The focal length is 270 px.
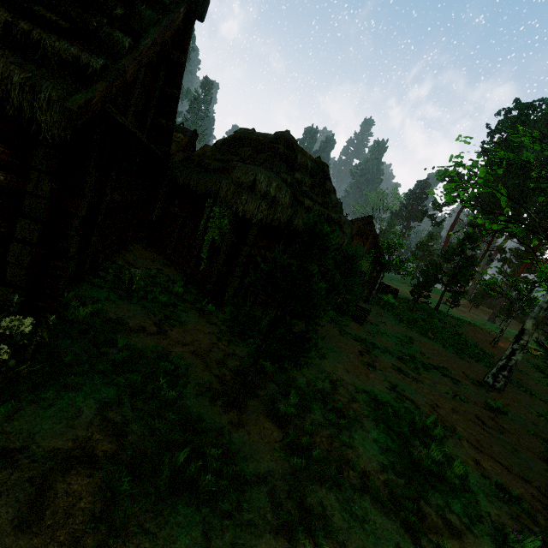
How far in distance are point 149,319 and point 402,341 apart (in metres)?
13.0

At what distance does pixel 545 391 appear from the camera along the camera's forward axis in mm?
16266

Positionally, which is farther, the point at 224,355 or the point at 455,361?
the point at 455,361

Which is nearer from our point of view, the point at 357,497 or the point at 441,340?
the point at 357,497

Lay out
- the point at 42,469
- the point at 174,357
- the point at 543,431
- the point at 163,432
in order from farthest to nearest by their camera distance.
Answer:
the point at 543,431, the point at 174,357, the point at 163,432, the point at 42,469

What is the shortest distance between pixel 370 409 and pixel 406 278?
209ft

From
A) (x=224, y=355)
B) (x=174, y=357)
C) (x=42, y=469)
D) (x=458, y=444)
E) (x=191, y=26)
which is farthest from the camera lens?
(x=191, y=26)

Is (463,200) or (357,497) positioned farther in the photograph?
(463,200)

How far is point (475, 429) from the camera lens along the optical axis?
8.34 m

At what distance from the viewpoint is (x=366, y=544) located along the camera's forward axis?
3529mm

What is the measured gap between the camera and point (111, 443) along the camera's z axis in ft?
11.3

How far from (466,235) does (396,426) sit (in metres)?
27.7

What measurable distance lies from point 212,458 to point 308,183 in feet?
31.3

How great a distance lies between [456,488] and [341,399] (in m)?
2.59

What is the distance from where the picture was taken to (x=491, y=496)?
5434mm

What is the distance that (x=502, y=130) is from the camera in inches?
1903

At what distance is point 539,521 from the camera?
207 inches

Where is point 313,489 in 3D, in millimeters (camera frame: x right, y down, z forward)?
(580, 3139, 3994)

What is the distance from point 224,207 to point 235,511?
828 cm

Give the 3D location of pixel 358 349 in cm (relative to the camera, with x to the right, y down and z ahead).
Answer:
(348, 312, 1130)

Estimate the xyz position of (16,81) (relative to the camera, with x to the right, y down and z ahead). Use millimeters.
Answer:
(-3389, -2532, 3609)

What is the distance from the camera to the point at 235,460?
3932 millimetres

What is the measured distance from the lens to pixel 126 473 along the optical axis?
3180mm
